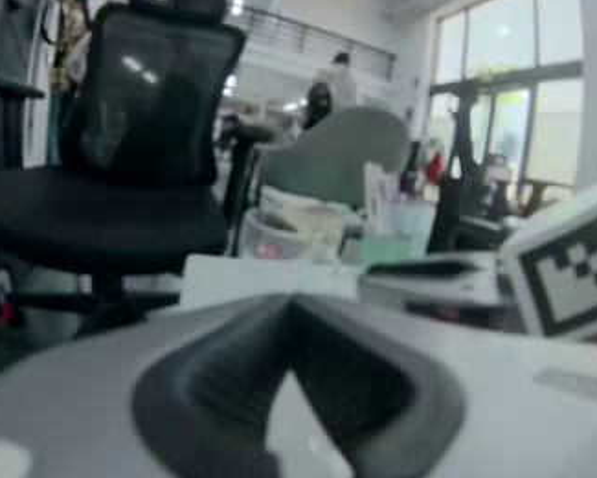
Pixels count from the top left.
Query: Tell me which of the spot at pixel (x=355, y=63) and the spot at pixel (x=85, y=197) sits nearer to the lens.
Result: spot at pixel (x=85, y=197)
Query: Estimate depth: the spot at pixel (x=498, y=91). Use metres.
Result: 3.70
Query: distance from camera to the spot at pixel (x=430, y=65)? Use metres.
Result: 4.68
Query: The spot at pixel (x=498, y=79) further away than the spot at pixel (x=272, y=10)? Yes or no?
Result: No.
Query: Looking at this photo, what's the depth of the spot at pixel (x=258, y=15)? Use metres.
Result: 4.13
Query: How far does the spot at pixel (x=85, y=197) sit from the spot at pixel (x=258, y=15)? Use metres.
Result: 5.54
